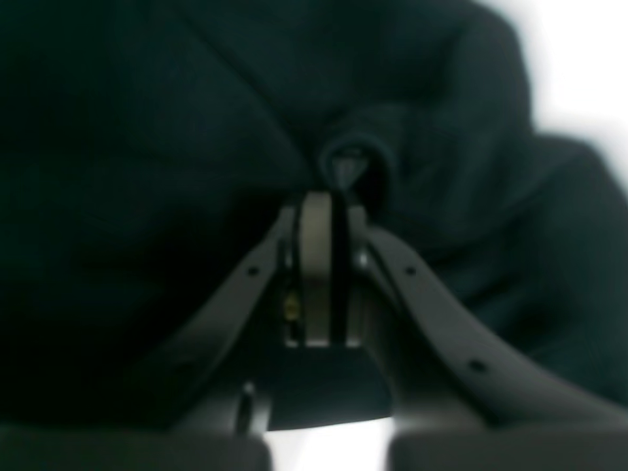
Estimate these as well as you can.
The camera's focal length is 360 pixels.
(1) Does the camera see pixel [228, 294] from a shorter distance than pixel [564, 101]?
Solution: Yes.
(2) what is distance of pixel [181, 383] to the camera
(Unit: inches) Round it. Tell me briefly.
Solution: Measured from the camera, pixel [181, 383] is 2 in away.
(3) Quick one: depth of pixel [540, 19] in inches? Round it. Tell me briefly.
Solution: The image puts pixel [540, 19] at a depth of 7 in.
